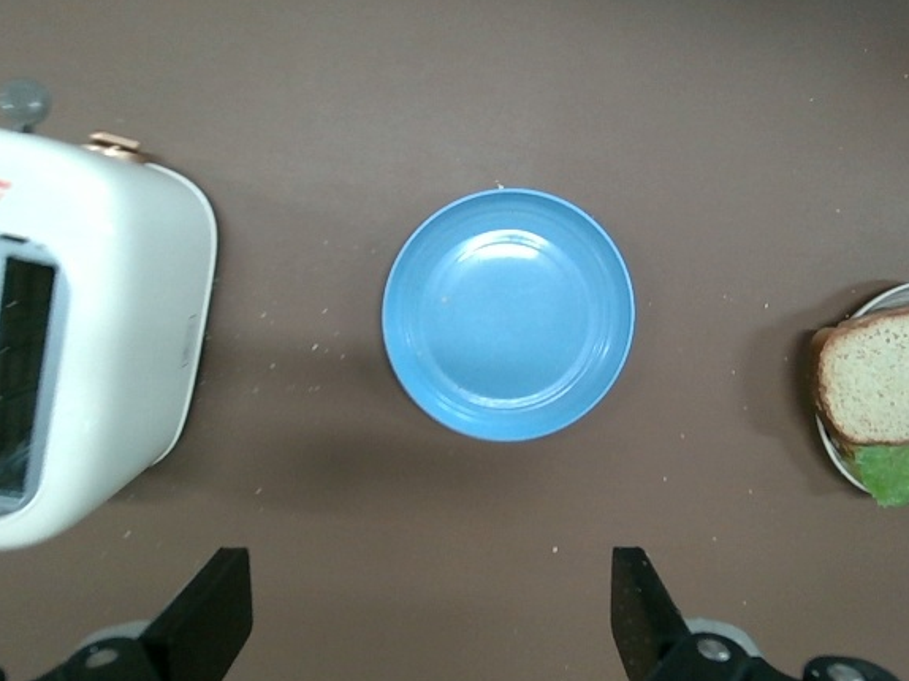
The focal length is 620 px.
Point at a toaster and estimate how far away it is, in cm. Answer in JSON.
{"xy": [89, 243], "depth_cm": 30.9}
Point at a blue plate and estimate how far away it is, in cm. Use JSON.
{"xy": [510, 304], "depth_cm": 49.4}
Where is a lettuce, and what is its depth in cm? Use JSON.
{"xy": [895, 471], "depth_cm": 52.2}
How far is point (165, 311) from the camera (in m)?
0.38
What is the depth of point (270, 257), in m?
0.47
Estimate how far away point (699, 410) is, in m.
0.53
